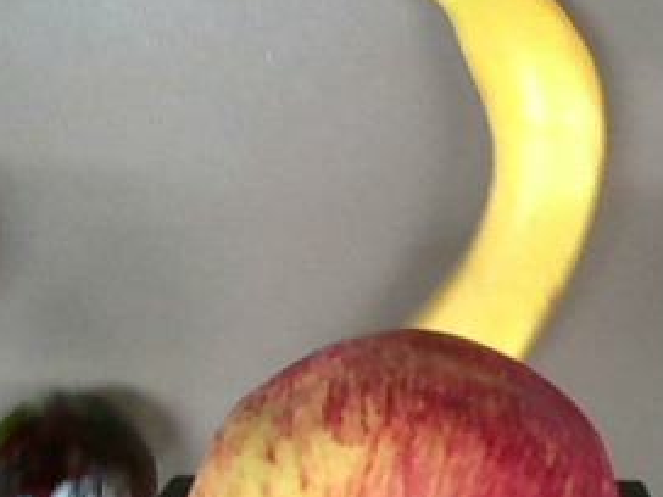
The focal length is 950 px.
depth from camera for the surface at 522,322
30.7 cm
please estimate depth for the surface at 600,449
14.1 cm
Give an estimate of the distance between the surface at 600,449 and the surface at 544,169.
16.2 cm
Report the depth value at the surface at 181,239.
35.8 cm
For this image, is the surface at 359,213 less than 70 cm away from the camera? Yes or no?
yes
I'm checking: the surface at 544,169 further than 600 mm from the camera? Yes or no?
no
